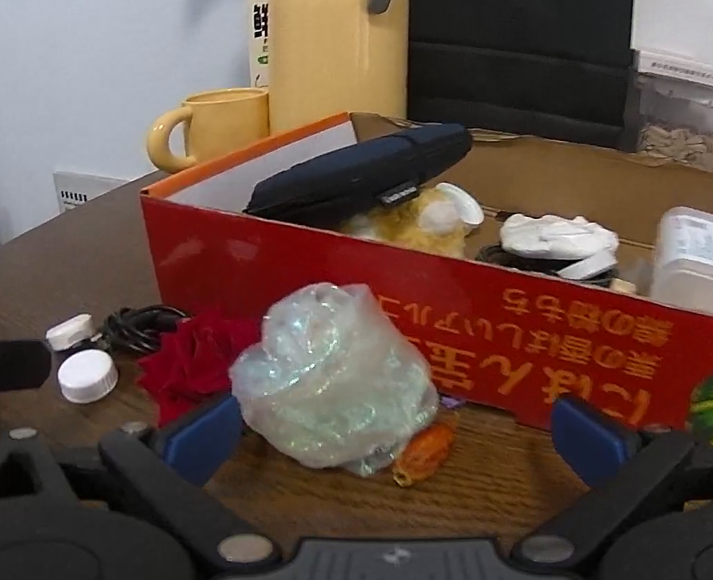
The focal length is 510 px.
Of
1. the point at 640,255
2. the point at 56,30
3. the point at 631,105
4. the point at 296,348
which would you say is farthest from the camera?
the point at 56,30

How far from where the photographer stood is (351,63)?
431mm

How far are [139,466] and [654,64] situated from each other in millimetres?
495

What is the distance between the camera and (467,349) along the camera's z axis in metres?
0.190

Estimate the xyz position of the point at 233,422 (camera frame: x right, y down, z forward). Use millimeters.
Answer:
(-33, 35, 129)

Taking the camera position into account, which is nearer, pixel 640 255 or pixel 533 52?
pixel 640 255

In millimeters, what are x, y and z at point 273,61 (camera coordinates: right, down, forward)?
(-84, -222, 464)

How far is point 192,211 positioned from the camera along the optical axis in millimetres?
220

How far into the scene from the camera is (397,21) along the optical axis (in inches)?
16.98

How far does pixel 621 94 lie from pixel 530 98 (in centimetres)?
9.9

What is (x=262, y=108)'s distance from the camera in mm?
496

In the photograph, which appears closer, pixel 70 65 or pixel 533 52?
pixel 533 52

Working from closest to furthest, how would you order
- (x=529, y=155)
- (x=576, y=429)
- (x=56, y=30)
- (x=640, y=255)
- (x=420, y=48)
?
(x=576, y=429) < (x=640, y=255) < (x=529, y=155) < (x=420, y=48) < (x=56, y=30)

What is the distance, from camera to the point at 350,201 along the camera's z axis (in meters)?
0.222

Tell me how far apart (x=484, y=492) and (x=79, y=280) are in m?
0.287

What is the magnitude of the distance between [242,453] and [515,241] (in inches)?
7.61

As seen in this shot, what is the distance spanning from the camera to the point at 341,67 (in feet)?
1.422

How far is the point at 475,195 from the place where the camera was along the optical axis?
396 millimetres

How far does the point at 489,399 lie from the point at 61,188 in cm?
129.3

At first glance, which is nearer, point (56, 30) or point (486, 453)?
point (486, 453)

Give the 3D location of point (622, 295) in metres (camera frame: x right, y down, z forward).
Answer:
(0.086, 0.002, 0.151)

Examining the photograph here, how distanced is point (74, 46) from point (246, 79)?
0.517 meters

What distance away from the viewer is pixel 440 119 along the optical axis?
554 mm
